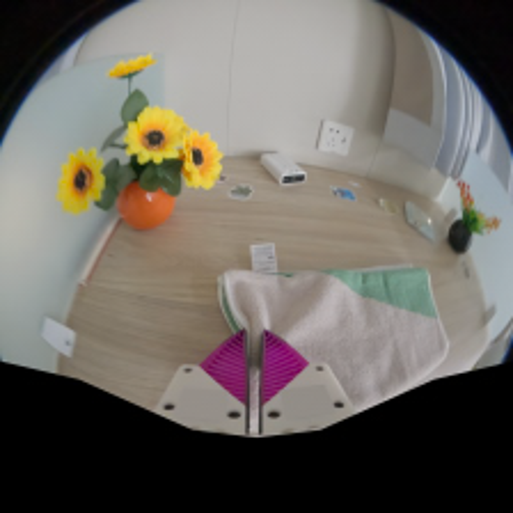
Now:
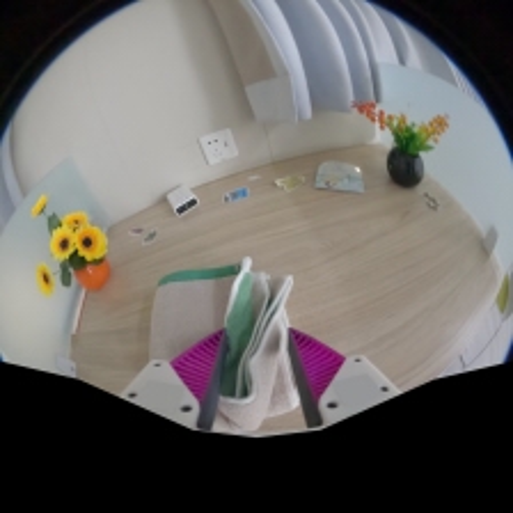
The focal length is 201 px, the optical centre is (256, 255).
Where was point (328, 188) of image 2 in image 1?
[415, 228]
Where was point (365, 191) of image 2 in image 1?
[435, 242]
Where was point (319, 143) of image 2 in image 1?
[404, 181]
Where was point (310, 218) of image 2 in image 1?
[408, 248]
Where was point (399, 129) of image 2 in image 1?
[469, 209]
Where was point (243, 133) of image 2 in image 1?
[360, 141]
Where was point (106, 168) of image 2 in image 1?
[204, 90]
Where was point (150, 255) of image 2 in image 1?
[246, 214]
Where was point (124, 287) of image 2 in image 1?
[204, 241]
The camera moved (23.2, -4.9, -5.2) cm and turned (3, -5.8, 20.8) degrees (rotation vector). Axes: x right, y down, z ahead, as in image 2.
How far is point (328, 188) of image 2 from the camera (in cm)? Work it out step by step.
Same point in image 1: (415, 228)
Lens distortion: too large to triangulate
Depth by eye ~ 39.7 cm
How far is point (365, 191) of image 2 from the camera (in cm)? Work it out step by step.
Same point in image 1: (435, 242)
Lens distortion: too large to triangulate
Depth by eye ~ 37.2 cm
